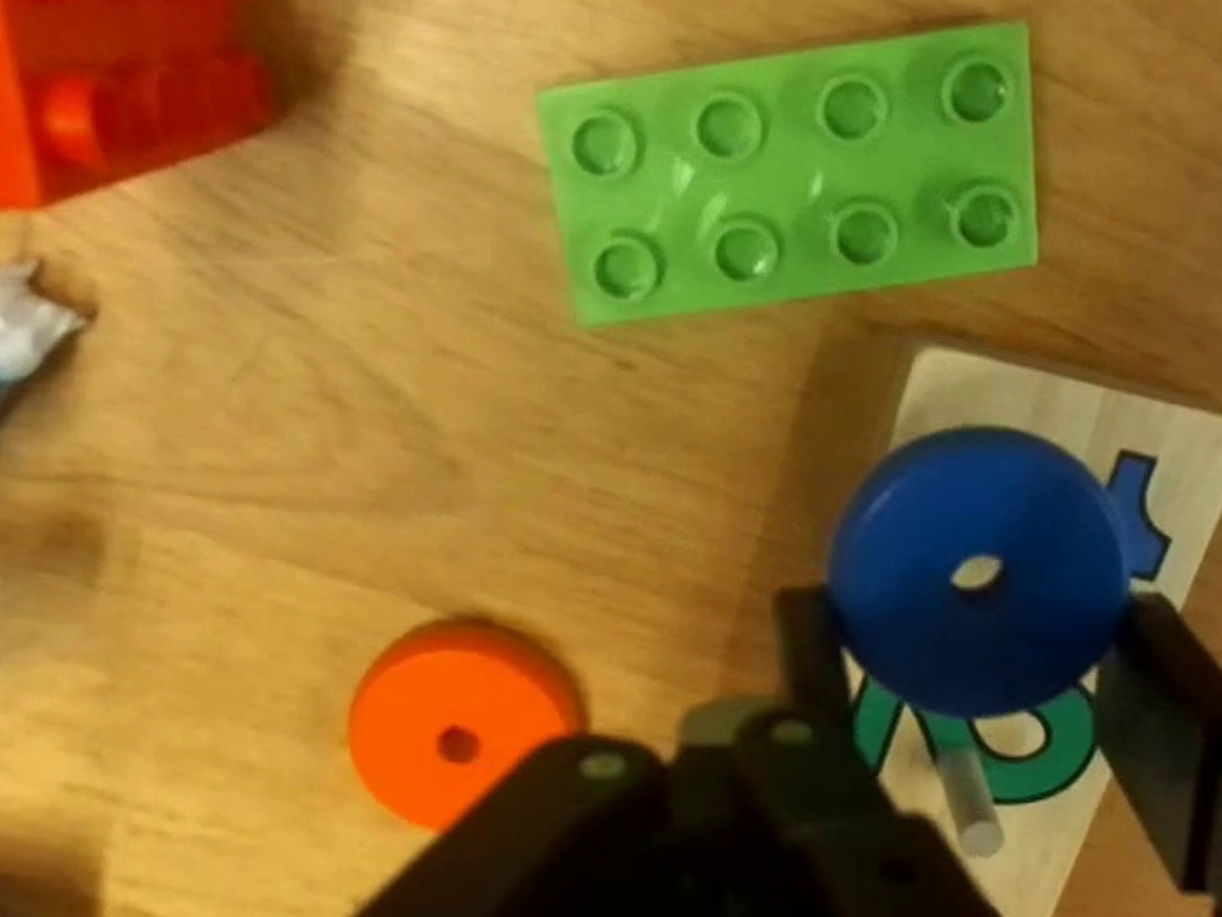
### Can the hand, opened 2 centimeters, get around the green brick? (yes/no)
no

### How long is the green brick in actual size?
6.4 centimeters

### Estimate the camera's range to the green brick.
16.9 centimeters

